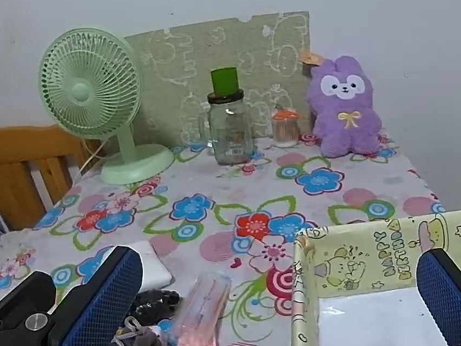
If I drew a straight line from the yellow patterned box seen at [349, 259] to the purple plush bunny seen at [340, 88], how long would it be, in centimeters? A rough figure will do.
44

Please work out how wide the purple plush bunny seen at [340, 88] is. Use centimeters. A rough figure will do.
12

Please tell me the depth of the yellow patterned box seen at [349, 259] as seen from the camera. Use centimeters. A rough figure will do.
30

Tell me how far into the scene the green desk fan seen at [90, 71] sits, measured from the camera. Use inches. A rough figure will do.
20

